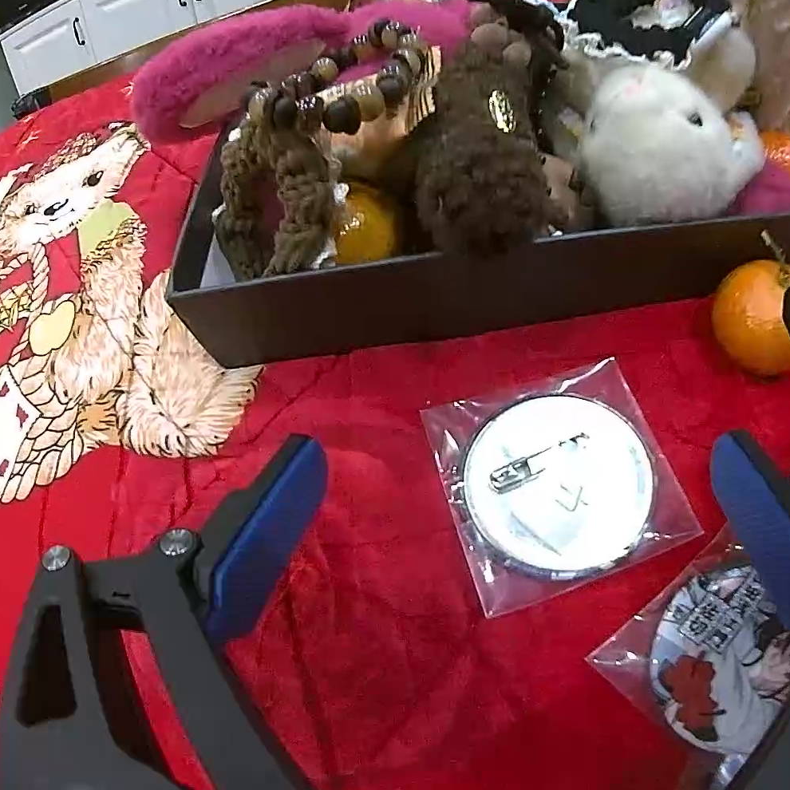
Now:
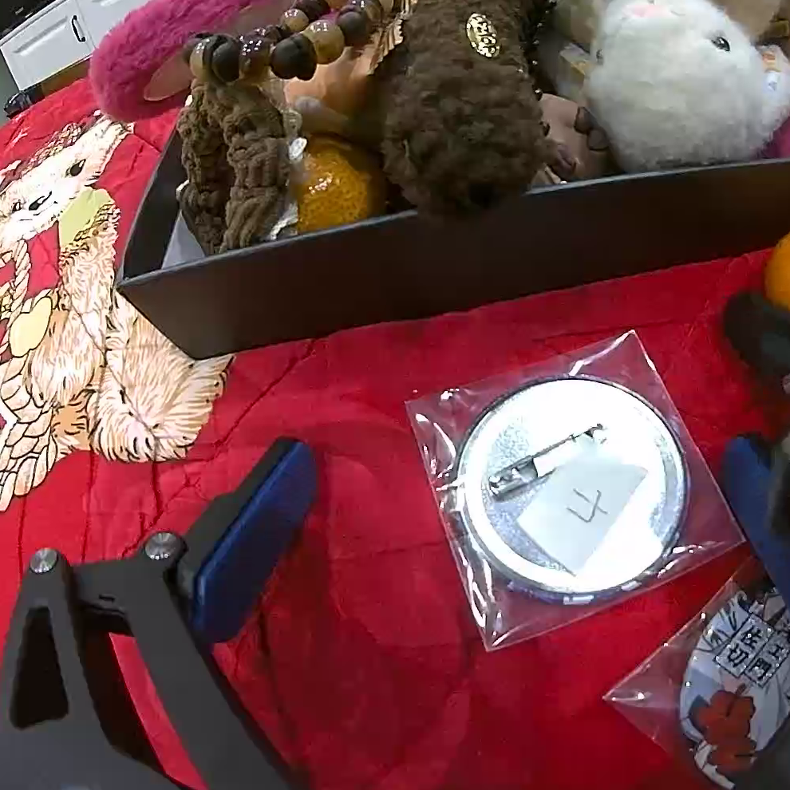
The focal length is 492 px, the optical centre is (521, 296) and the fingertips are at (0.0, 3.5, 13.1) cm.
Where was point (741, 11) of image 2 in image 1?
[716, 86]
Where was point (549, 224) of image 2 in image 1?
[547, 267]
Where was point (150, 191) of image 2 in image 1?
[191, 214]
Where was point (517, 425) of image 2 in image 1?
[513, 432]
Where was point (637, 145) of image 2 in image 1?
[620, 204]
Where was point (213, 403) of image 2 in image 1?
[244, 407]
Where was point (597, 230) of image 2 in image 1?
[585, 272]
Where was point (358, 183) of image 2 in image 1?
[386, 224]
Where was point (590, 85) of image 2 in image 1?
[583, 150]
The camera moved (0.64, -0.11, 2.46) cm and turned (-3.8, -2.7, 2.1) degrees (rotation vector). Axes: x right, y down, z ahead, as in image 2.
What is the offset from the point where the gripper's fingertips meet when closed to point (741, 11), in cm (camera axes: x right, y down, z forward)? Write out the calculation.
Same point in image 1: (716, 86)
Lens distortion: too large to triangulate
Depth: about 11.2 cm
Right of the camera: about 6.3 cm
Down from the camera: about -8.1 cm
From the fingertips = (right, down, depth) - fingertips = (6.3, -8.1, 11.2) - (0.0, 3.5, 13.1) = (6.3, -11.6, -1.9) cm
If I closed now, would that point be between the fingertips? no
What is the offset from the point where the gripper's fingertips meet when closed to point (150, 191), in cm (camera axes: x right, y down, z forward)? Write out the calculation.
Same point in image 1: (191, 214)
Lens distortion: too large to triangulate
Depth: about 11.3 cm
Right of the camera: about -11.0 cm
Down from the camera: about -3.1 cm
From the fingertips = (right, down, depth) - fingertips = (-11.0, -3.1, 11.3) - (0.0, 3.5, 13.1) = (-11.0, -6.6, -1.8) cm
If I closed now, would that point be between the fingertips? no
